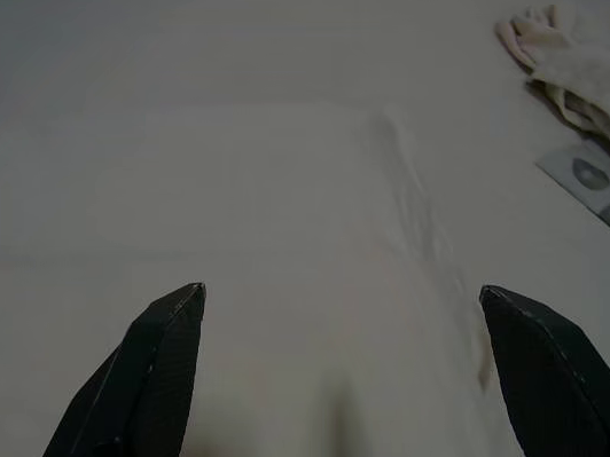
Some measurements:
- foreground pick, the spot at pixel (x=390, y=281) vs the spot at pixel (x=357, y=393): the spot at pixel (x=357, y=393)
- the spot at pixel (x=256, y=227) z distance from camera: 31.9 cm
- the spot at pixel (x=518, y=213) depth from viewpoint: 48.8 cm
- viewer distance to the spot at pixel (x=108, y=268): 28.2 cm
